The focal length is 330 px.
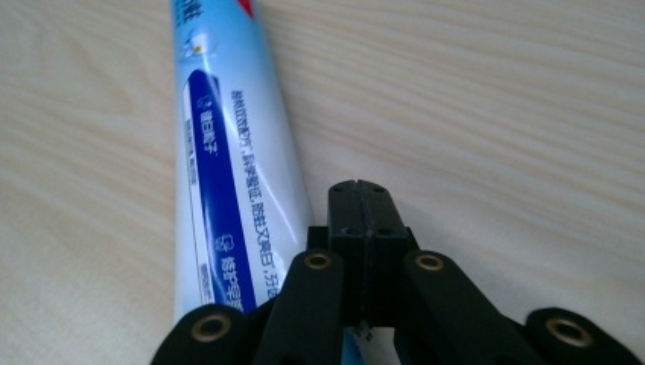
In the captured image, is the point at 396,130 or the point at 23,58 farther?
the point at 23,58

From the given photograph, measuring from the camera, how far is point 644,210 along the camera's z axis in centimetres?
11.7

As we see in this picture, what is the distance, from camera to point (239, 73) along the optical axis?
12.6 centimetres

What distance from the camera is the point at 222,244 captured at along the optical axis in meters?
0.11

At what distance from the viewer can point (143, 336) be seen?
105 mm

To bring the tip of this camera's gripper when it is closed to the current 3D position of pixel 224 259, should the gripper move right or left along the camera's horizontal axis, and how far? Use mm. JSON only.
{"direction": "left", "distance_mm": 40}

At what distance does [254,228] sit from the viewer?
0.328 feet

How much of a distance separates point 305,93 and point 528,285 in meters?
0.11

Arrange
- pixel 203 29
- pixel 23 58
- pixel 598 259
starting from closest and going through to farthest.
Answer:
pixel 598 259 < pixel 203 29 < pixel 23 58

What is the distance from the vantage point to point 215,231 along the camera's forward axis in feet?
0.35

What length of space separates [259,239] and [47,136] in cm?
11.8

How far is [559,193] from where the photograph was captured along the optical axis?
0.12 m

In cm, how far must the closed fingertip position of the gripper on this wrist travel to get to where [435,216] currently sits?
3.3

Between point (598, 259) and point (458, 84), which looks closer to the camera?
point (598, 259)

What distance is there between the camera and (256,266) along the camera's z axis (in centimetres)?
8.8

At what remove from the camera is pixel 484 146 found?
131mm

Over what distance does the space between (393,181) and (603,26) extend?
134 millimetres

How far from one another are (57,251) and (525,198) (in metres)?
0.17

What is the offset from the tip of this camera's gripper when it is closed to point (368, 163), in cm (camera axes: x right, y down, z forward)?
(1.0, -1.6, 1.7)

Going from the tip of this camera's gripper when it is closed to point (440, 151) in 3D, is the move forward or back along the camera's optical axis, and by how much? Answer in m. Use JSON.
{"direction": "forward", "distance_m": 0.018}

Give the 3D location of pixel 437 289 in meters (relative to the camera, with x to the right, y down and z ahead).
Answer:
(0.022, 0.020, 0.062)

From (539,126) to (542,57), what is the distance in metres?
0.04

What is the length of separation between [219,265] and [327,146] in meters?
0.06

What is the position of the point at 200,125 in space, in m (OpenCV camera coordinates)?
(-0.044, -0.021, 0.120)

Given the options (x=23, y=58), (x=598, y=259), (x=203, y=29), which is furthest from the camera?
(x=23, y=58)

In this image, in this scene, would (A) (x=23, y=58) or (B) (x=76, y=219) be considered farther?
(A) (x=23, y=58)

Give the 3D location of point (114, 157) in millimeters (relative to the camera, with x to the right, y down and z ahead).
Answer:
(-85, -11, 136)
